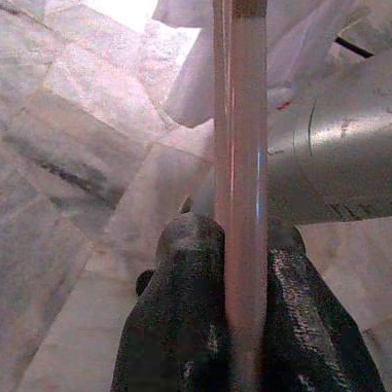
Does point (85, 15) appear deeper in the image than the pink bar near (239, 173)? yep
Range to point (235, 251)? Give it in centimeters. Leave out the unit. 6.5
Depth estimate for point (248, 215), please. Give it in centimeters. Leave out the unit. 6.7
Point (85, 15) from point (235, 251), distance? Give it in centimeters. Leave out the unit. 104.5
